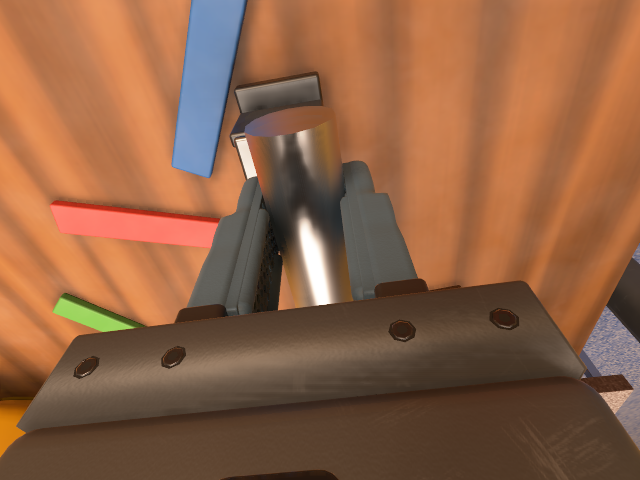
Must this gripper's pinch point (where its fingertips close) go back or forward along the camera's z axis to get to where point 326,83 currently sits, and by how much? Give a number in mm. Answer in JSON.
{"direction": "forward", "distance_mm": 50}

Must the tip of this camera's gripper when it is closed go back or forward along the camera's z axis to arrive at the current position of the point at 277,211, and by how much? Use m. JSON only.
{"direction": "back", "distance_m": 0.028}

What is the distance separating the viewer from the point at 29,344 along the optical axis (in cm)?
35.0

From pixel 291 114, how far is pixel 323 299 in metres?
0.07

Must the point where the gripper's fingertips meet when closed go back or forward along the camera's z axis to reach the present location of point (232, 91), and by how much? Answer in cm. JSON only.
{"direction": "forward", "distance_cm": 5.1}

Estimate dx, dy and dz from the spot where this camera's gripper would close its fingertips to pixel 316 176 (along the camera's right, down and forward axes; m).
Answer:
(0.003, -0.002, -0.038)

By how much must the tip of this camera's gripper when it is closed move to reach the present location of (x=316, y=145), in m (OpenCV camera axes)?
(0.003, -0.011, -0.044)

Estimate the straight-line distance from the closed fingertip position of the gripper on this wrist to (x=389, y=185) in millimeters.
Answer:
110

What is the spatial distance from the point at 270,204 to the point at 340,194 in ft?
0.09

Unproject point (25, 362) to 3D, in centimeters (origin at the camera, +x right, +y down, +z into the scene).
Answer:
(-32.1, 13.3, 36.9)

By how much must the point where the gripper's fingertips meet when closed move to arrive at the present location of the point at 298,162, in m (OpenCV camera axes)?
(-0.002, -0.006, -0.043)

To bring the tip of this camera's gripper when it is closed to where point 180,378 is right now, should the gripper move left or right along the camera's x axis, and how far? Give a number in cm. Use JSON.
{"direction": "left", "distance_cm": 2.0}

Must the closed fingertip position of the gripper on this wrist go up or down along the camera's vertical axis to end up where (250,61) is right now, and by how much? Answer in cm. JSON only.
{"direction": "up", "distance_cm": 8.3}

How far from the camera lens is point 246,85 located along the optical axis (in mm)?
196

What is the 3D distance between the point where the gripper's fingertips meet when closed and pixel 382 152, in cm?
9.9

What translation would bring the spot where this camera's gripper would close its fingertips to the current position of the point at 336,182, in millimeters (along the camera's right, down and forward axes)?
(10, -1, -31)

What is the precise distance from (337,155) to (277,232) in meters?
0.04

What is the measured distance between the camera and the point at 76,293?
306mm

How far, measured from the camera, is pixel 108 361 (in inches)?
2.61

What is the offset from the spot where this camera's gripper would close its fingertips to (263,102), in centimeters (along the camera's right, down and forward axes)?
(-2.8, -6.1, 4.6)
